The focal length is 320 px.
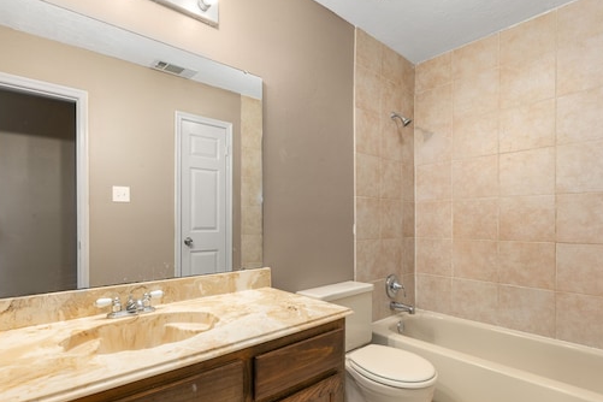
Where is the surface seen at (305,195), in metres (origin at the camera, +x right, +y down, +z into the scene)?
(0.01, -0.03, 1.85)

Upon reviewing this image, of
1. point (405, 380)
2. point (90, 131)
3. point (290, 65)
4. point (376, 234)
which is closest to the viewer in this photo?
point (90, 131)

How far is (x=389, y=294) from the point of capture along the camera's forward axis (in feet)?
7.80

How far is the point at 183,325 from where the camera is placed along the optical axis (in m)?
1.10

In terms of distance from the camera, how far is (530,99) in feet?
7.18

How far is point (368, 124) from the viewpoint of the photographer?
2285 millimetres

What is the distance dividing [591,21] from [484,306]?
1.82m

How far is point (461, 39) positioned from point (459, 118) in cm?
54

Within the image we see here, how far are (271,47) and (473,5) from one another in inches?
49.8

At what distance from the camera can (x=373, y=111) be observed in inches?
91.7

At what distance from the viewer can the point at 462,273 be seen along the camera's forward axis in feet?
7.90

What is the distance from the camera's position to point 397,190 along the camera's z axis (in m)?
2.51

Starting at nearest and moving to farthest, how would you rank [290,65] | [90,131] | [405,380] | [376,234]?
1. [90,131]
2. [405,380]
3. [290,65]
4. [376,234]

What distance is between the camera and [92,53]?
1.16 m

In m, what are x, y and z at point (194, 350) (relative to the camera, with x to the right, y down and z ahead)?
(-0.28, 0.39, 0.78)

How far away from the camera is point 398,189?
2.52 metres

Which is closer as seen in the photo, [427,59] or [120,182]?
[120,182]

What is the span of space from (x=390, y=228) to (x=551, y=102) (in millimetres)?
1219

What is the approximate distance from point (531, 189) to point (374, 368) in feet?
5.03

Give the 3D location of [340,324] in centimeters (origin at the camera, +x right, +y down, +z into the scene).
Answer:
(14, 48, 121)

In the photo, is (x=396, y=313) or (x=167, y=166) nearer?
(x=167, y=166)

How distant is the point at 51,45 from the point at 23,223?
613 millimetres

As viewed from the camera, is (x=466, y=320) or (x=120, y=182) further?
(x=466, y=320)
